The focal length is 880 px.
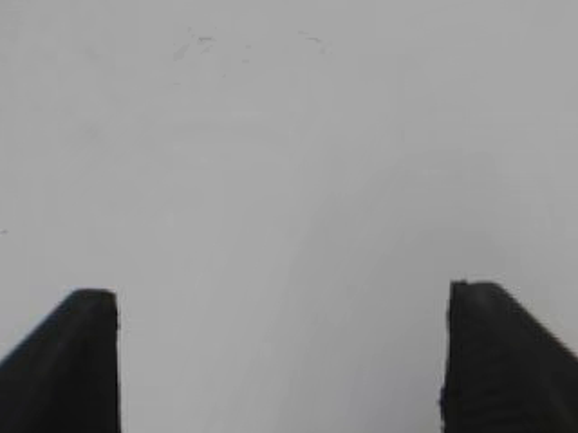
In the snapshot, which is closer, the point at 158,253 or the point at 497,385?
the point at 497,385

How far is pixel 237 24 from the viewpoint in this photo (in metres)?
0.47

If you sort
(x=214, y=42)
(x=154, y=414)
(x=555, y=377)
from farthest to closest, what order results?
(x=214, y=42), (x=154, y=414), (x=555, y=377)

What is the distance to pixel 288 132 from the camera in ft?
1.40

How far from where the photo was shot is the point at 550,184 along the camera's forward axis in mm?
412

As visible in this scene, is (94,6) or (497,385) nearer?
(497,385)

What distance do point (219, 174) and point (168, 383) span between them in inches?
4.08

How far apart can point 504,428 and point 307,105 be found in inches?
13.72

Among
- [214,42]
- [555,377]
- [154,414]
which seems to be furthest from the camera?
[214,42]

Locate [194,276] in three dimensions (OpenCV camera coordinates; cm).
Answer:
(-4.1, 2.6, 38.4)

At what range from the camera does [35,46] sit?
452mm

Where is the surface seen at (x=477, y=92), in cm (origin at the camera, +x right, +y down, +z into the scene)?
(9.5, -6.2, 44.3)

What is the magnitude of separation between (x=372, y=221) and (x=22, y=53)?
20.0 cm

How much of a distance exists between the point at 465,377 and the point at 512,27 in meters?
0.39

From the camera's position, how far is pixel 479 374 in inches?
4.14

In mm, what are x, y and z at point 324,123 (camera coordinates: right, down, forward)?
(17, -46, 430)

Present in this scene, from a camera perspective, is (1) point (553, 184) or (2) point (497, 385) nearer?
(2) point (497, 385)

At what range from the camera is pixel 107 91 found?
439mm

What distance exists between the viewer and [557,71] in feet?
1.48

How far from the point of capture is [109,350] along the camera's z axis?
0.374 ft

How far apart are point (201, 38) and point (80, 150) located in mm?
91

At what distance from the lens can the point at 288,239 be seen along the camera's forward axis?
0.40 metres

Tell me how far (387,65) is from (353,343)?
0.16m
